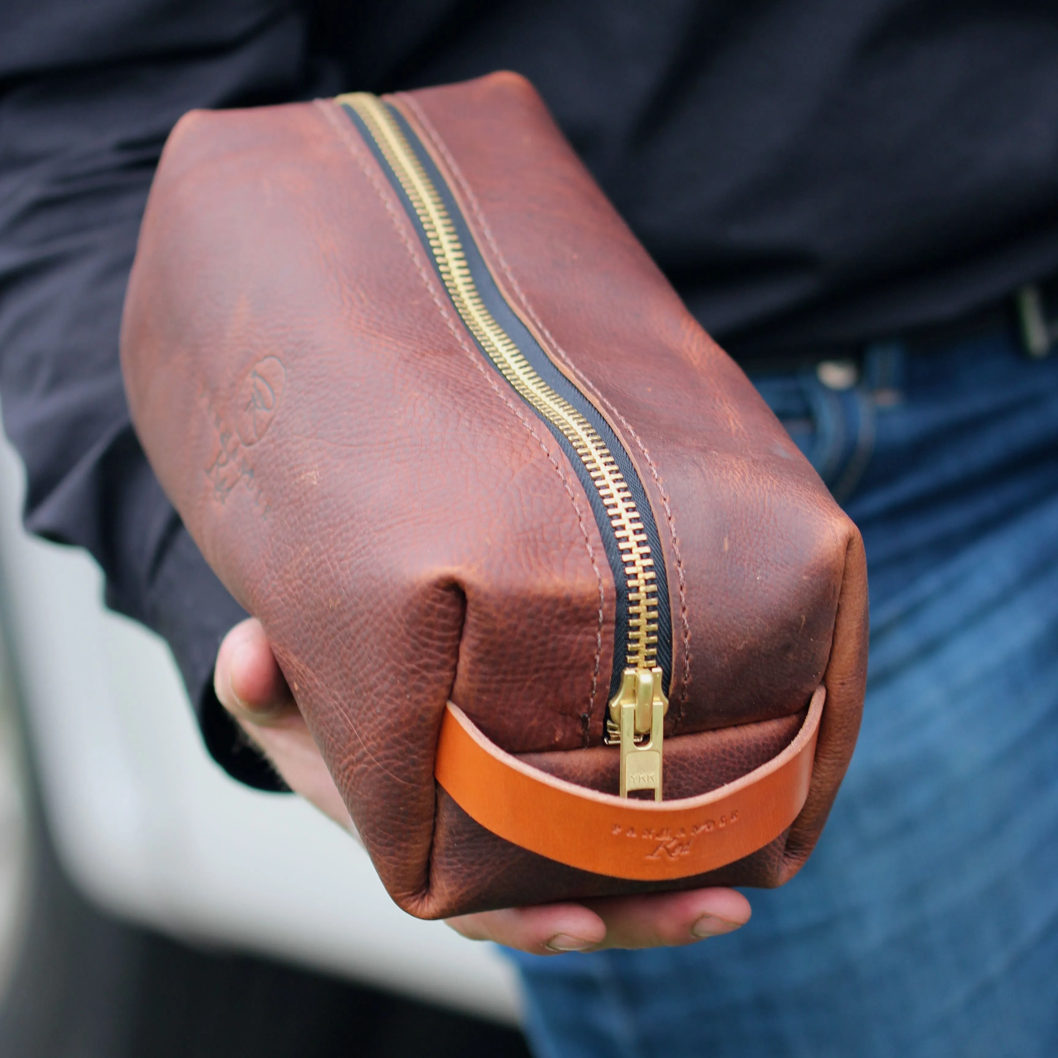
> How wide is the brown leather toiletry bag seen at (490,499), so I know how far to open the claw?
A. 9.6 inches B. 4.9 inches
B
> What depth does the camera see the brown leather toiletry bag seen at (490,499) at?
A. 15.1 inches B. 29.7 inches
A
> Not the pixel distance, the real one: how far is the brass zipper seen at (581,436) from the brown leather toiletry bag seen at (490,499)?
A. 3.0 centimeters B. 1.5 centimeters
A
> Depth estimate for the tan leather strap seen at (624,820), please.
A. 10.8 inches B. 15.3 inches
B
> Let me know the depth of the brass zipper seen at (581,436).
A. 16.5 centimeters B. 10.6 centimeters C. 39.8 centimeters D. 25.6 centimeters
C
